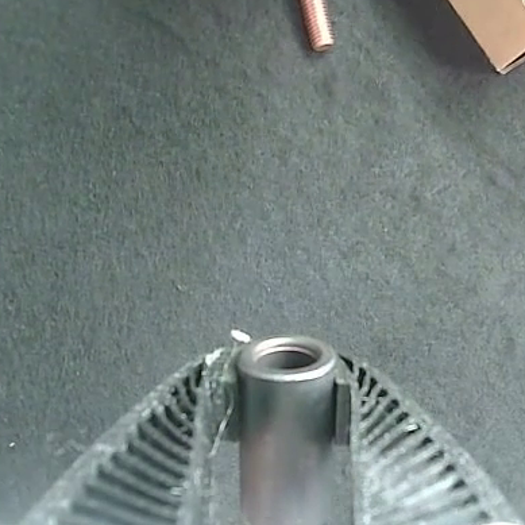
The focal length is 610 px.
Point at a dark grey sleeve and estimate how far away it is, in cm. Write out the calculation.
Pixel: (284, 441)
Edges: (237, 436), (333, 438)
Span in pixels = √((333 − 237)² + (438 − 436)²) = 96 px
True span ≈ 1.9 cm
Depth = focal length × true span / span in pixels = 610 × 1.9 / 96 = 12.1 cm
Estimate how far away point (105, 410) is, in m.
0.222
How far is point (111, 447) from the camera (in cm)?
9.6
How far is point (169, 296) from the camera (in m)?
0.233
